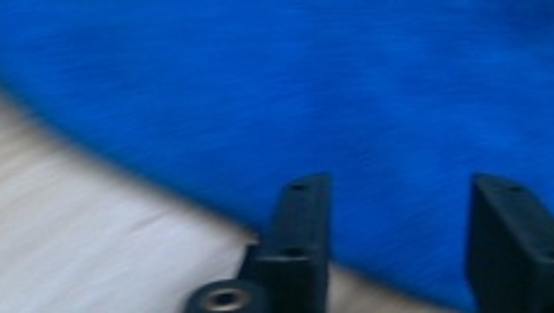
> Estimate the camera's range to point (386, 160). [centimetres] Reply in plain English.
Point (386, 160) has a depth from the camera of 14.6 cm.
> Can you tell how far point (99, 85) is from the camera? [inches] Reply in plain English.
The estimated depth of point (99, 85) from the camera is 5.9 in.
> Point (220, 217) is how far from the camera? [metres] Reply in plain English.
In this image, the depth of point (220, 217) is roughly 0.134 m.
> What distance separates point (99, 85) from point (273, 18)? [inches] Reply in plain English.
Going straight from point (99, 85) to point (273, 18) covers 2.3 in.
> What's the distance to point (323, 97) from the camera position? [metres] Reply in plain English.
From where the picture was taken, point (323, 97) is about 0.157 m away.
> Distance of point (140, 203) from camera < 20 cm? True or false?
true
